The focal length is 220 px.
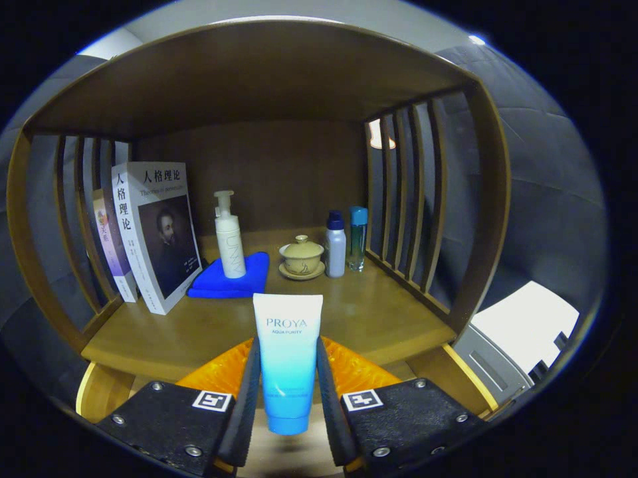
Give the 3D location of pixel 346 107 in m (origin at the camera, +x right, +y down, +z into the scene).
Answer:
(0.064, -0.287, 0.343)

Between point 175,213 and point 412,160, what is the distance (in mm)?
428

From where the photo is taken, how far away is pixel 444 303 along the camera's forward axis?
3.477 feet

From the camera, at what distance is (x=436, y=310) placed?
27.6 centimetres

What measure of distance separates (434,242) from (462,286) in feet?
0.281

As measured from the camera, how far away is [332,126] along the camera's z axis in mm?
437

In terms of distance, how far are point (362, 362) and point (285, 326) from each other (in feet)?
0.176

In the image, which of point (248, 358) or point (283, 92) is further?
point (283, 92)

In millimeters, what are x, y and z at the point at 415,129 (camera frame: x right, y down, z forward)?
(158, -196, 274)

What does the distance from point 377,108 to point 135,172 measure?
1.388ft

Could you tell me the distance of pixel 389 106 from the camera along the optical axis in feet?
1.017

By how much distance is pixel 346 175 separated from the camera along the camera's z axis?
18.99 inches

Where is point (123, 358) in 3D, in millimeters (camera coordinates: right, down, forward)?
(-242, 177, 147)

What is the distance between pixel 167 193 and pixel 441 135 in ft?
1.412

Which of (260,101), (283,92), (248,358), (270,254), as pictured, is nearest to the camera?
(248,358)

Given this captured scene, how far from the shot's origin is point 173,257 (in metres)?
0.306

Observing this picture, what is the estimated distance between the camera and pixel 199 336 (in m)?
0.230

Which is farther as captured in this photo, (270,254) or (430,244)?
(270,254)

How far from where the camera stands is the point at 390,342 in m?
0.234

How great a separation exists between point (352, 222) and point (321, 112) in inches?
10.52

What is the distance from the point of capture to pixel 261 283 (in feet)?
1.182

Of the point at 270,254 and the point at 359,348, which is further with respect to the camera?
the point at 270,254

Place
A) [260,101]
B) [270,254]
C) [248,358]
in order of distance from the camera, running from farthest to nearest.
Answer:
[270,254]
[260,101]
[248,358]
